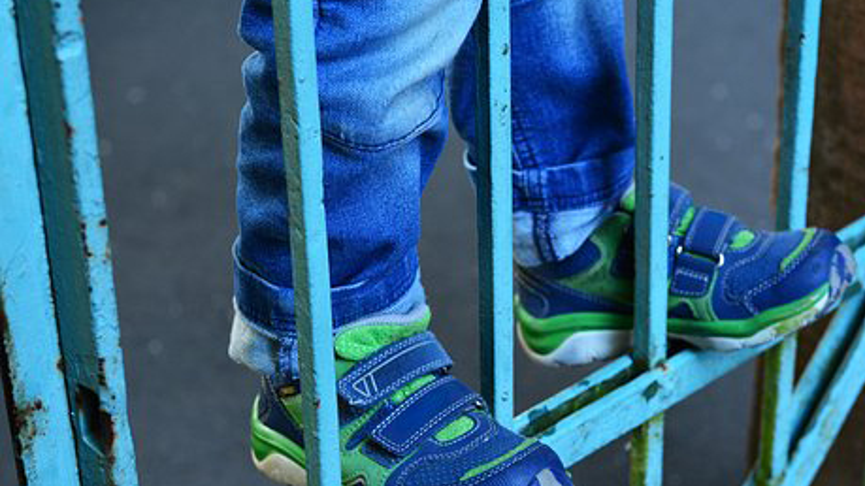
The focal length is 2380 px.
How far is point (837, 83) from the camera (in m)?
1.630
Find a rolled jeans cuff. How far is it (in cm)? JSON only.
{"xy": [285, 343], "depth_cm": 113.1}
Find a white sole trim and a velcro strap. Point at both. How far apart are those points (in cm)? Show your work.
White sole trim: pixel (620, 340), depth ~ 129.1 cm
Velcro strap: pixel (392, 370), depth ~ 113.9 cm
Difference in the image plane ~ 11.8 cm
Depth difference = 129.1 - 113.9 = 15.2 cm
Total distance = sqrt(difference in the image plane**2 + depth difference**2) = sqrt(11.8**2 + 15.2**2) = 19.2 cm
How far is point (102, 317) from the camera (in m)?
0.995
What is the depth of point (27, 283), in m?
0.984
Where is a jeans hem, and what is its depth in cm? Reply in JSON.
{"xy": [343, 298], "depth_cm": 113.5}
